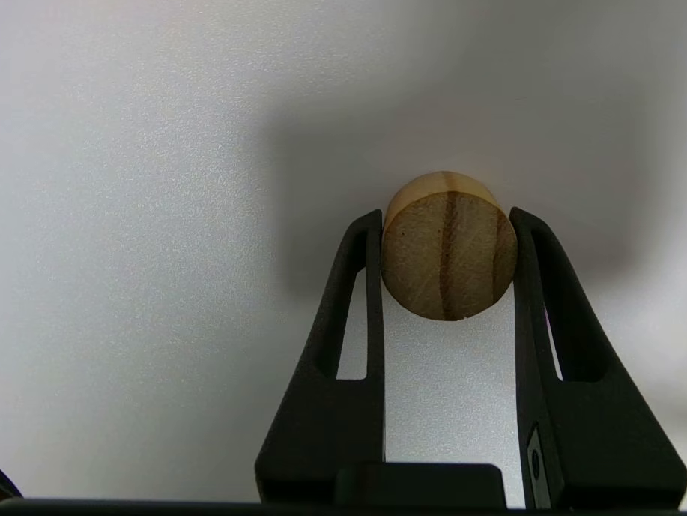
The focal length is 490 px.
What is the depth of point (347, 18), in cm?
11.4
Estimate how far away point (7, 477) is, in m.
0.15
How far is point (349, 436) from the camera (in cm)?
7.0
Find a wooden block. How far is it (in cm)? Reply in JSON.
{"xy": [449, 255], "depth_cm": 10.7}
